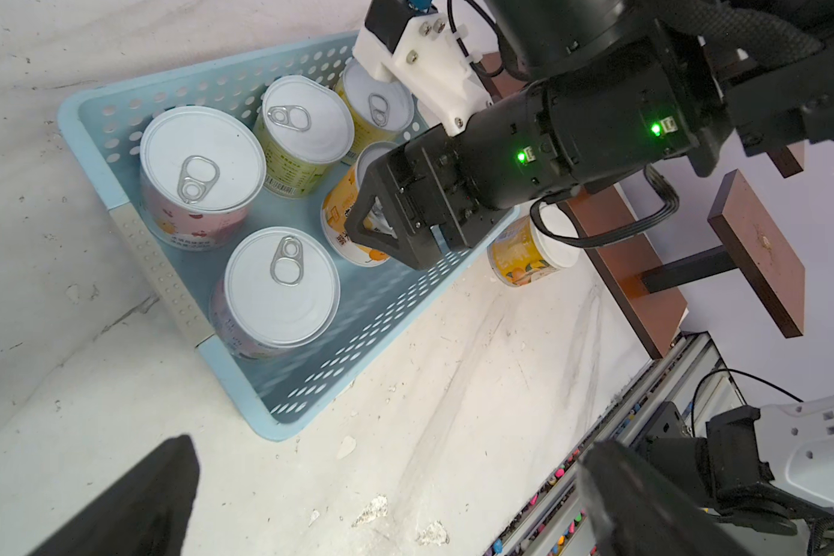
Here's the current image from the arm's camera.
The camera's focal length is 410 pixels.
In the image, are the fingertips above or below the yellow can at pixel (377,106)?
The fingertips appear below the yellow can at pixel (377,106) in the image.
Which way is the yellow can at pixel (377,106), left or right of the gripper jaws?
It's left for the yellow can at pixel (377,106).
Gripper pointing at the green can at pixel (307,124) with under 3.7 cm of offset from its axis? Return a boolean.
false
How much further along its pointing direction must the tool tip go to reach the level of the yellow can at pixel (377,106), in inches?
12.4 in ahead.
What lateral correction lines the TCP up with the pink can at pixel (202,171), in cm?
It's 12.4 cm to the left.
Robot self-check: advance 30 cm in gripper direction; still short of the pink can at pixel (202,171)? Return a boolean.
false
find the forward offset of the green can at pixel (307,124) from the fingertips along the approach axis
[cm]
The green can at pixel (307,124): 25.7 cm.
